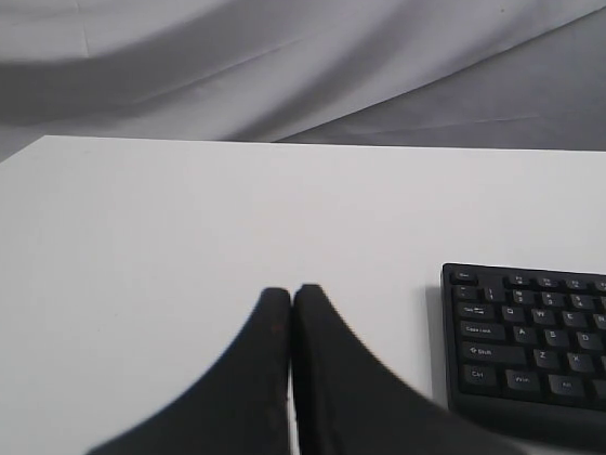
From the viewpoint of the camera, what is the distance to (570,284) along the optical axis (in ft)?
1.231

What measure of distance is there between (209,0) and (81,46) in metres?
0.284

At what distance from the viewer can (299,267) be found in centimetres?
46.1

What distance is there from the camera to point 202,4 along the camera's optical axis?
40.03 inches

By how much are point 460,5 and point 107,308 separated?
2.812ft

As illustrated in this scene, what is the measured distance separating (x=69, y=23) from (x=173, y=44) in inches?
8.28

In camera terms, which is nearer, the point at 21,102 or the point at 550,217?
the point at 550,217

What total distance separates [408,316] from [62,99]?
39.43 inches

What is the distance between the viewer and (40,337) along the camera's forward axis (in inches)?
15.81

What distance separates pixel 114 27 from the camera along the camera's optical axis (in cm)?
104.8

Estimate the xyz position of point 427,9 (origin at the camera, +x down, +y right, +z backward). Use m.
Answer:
(-0.408, 0.233, -0.994)

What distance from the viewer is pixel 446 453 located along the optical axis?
6.0cm

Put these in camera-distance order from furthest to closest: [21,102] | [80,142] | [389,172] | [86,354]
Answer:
[21,102]
[80,142]
[389,172]
[86,354]

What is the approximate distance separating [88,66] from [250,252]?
80.7 centimetres

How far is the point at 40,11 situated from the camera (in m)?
1.038

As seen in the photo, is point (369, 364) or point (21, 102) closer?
point (369, 364)

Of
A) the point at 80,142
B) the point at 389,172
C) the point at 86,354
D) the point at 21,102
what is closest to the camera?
the point at 86,354

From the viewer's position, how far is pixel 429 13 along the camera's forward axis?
997 mm

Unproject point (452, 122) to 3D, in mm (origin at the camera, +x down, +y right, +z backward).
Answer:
(-217, 310, -1110)

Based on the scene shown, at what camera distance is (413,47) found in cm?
103.7

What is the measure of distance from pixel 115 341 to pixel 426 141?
89.2cm

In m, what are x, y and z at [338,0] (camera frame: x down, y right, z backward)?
(-0.431, 0.067, -1.002)
